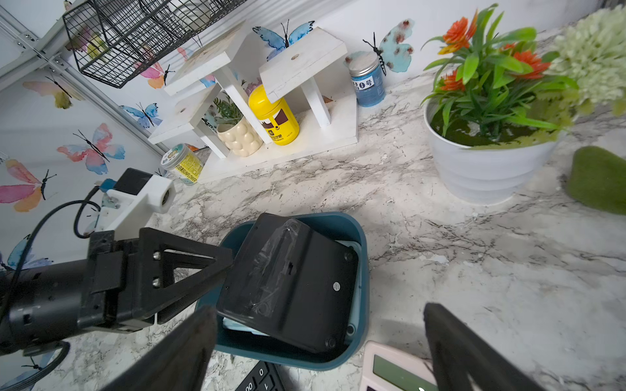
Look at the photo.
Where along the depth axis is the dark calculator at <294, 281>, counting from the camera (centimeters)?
23.6 cm
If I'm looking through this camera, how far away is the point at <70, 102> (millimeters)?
634 mm
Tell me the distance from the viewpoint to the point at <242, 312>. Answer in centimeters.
21.6 cm
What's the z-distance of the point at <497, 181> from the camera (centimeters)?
23.6 cm
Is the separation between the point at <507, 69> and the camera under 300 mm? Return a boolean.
true
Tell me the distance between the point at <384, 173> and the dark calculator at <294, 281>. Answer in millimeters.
236 mm
